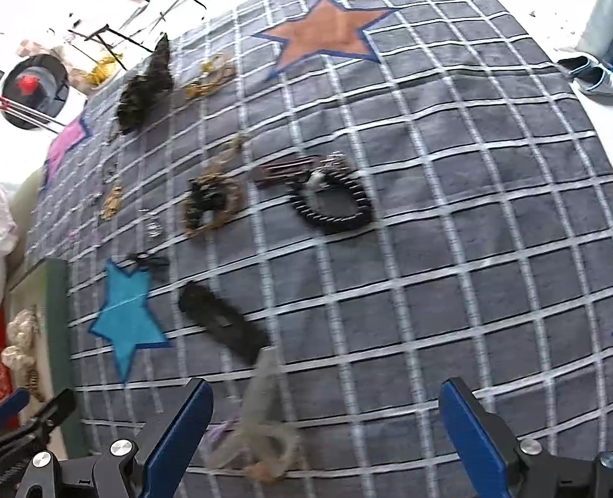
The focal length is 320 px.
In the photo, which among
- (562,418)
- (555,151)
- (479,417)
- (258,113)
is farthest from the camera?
(258,113)

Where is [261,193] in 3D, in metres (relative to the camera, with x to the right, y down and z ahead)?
(-0.035, -0.043, 0.240)

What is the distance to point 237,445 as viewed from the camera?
7.07 inches

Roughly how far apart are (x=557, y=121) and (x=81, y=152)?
58.7 centimetres

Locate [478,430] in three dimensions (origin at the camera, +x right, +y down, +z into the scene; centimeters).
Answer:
(4.7, 4.8, 6.6)

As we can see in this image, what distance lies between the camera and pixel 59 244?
1.144 feet

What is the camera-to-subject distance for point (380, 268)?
0.196 m

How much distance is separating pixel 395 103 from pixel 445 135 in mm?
48

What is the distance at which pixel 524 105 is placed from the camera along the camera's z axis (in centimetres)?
18.7

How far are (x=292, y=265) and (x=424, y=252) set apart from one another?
3.47 inches

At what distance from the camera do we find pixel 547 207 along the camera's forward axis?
16.7 cm

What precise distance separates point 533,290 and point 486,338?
0.045 metres

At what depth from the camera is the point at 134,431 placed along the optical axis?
0.235 metres

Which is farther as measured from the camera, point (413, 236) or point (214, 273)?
point (214, 273)

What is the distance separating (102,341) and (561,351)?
40.3 centimetres

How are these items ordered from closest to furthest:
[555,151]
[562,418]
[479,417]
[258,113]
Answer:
[479,417], [562,418], [555,151], [258,113]

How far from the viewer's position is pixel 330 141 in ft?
0.756

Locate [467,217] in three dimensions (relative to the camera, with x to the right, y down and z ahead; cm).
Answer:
(10.3, -2.3, 18.4)

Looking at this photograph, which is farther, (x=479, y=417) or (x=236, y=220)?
(x=236, y=220)

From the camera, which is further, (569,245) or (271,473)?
(271,473)

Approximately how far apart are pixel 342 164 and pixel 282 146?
5.4cm

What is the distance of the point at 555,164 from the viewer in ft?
0.558

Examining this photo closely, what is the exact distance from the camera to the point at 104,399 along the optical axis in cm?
25.8
